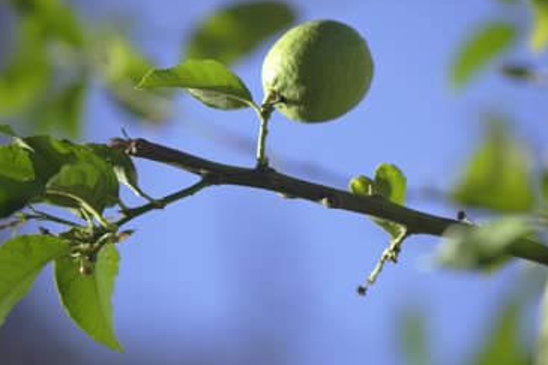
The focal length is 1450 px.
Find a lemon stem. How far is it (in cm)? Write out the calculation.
Position in the image: (263, 128)
Opposite edges: (258, 167), (269, 92)
Span in pixels = sqrt((269 - 258)^2 + (167 - 92)^2) = 76 px
True span: about 3.9 cm
Distance = focal length * true span / span in pixels = 1450 * 3.9 / 76 = 74.4 cm
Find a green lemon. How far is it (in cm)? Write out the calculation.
Position in the image: (317, 71)
Opposite edges: (266, 95), (367, 48)
Span in pixels = sqrt((367 - 266)^2 + (95 - 48)^2) = 111 px
True span: about 5.5 cm
Distance = focal length * true span / span in pixels = 1450 * 5.5 / 111 = 71.8 cm
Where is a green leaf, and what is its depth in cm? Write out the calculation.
Position in the image: (203, 83)
Opposite edges: (149, 72), (249, 93)
Span in pixels = sqrt((249 - 149)^2 + (93 - 72)^2) = 102 px
True span: about 5.1 cm
Distance = focal length * true span / span in pixels = 1450 * 5.1 / 102 = 72.5 cm
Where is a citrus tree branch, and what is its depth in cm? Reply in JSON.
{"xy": [319, 193], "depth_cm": 66.7}
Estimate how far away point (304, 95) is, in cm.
72.4
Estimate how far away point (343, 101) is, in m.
0.727
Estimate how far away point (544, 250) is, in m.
0.615
